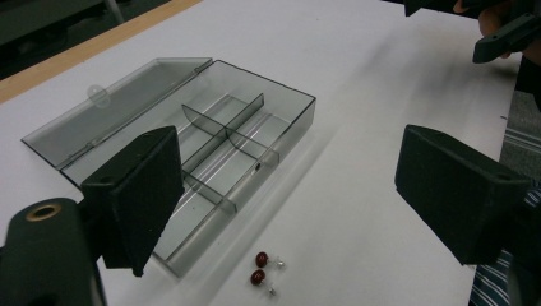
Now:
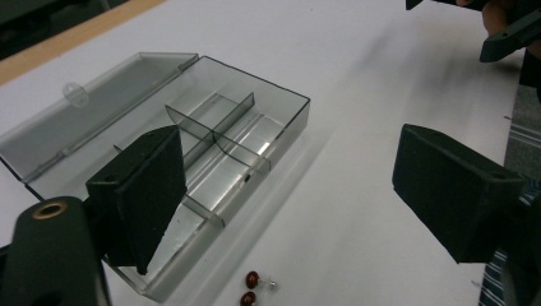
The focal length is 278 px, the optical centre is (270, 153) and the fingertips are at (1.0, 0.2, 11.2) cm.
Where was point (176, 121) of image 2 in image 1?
[192, 119]
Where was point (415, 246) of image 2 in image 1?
[415, 235]
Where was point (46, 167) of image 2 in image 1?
[77, 156]
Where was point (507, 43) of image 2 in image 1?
[497, 45]
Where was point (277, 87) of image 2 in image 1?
[285, 87]
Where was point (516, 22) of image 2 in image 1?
[505, 25]
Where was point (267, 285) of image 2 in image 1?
[275, 265]
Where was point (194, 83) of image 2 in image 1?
[208, 84]
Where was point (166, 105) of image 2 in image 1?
[183, 104]
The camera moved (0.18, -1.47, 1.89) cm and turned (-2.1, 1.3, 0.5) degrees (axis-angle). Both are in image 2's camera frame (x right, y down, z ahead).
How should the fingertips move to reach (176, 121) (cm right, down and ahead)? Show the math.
Match in image 1: (192, 119)
Lens distortion: small
With the camera's turn undone = (192, 119) rotated by (2.1, -1.3, -0.5) degrees = (184, 109)
Shift in y = 109 − 121 = -12 px
Pixels from centre = 109 − 153 = -44 px
Depth = (focal length × move down − pixels from centre × move ahead) ÷ shift = (278 × (-1.47) − (-44) × 1.89) ÷ (-12) = (-408.66 − (-83.16)) ÷ (-12) = -325.5 ÷ (-12) = 27.1 cm
Right of the camera = (x − centre x) × depth ÷ focal length = (176 − 270) × 27.1 ÷ 278 = -9.2 cm
Down from the camera = (y − centre y) × depth ÷ focal length = (121 − 153) × 27.1 ÷ 278 = -3.1 cm
From the fingertips = (right, down, depth) − fingertips = (-9.2, -3.1, 27.1) − (1.0, 0.2, 11.2) = (-10.2, -3.3, 15.9) cm
Would the fingertips close on that exact spot? no
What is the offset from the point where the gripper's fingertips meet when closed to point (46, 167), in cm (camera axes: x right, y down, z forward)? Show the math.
Match in image 1: (77, 156)
Lens distortion: small
With the camera's turn undone = (77, 156) rotated by (2.1, -1.3, -0.5) degrees = (67, 148)
Shift in x = 67 − 46 = 21 px
Pixels from centre = 67 − 270 = -203 px
Depth = (focal length × move right − pixels from centre × move ahead) ÷ shift = (278 × 0.18 − (-203) × 1.89) ÷ 21 = (50.04 − (-383.67)) ÷ 21 = 433.71 ÷ 21 = 20.7 cm
Right of the camera ≈ -16.9 cm
Down from the camera ≈ 1.1 cm
From the fingertips = (right, down, depth) − fingertips = (-16.9, 1.1, 20.7) − (1.0, 0.2, 11.2) = (-17.9, 0.9, 9.5) cm
Would the fingertips close on that exact spot? no
